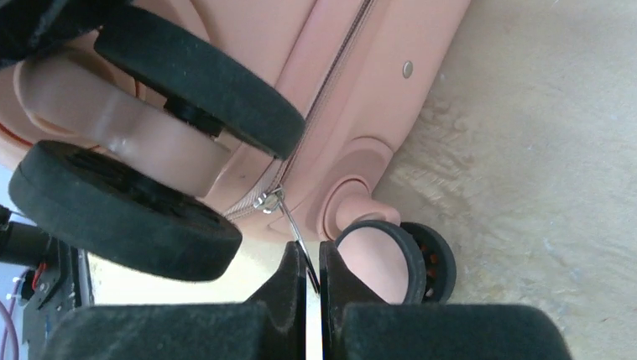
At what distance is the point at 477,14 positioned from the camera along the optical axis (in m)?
0.266

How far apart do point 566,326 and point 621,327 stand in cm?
2.0

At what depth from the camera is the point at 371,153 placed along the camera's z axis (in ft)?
0.768

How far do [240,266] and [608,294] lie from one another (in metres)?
0.255

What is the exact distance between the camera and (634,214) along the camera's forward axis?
165 millimetres

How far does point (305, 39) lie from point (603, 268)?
0.577ft

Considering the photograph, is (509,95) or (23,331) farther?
(23,331)

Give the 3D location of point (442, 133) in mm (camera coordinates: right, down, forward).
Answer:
(84, -32, 247)

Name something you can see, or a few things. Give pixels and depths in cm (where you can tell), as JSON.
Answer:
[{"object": "shell", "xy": [362, 55], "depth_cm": 20.3}, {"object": "dark wheels", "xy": [202, 80]}]

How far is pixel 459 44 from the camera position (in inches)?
10.47

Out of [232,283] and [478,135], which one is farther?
[232,283]

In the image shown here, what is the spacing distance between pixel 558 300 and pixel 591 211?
0.047 meters

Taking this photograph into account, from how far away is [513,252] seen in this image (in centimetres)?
19.0

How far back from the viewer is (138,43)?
3.61 inches

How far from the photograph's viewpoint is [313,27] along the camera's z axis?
177mm

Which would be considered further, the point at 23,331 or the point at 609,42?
the point at 23,331

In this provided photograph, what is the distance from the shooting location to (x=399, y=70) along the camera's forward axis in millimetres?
232

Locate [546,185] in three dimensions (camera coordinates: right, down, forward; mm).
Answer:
(123, 3, 194)
